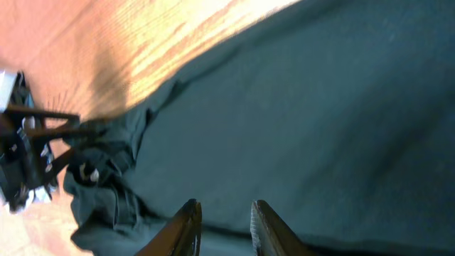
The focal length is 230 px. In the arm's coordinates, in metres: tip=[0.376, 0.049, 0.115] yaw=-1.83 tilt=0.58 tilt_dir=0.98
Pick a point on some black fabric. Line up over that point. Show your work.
Black fabric: pixel (301, 121)
Spot straight below the gripper: (302, 138)
Offset right in the image: about -0.002 m
Offset up in the image: about 0.015 m
Image right, in the arm's axes = (cos(yaw), sin(yaw)) = (cos(-1.83), sin(-1.83)) = (-0.256, -0.967)
Image up, in the arm's axes = (-sin(yaw), cos(yaw)) = (0.967, -0.256)
Move = offset right * image right + offset up * image up = -0.002 * (-0.256, -0.967) + 0.015 * (0.967, -0.256) = (0.015, -0.002) m
Goal = tip + move = (0.376, 0.049) + (0.015, -0.002) = (0.391, 0.047) m
Length of the move = sqrt(0.015^2 + (-0.002)^2) = 0.015 m
Lined up already (within 0.02 m)? 0.015 < 0.02, so yes
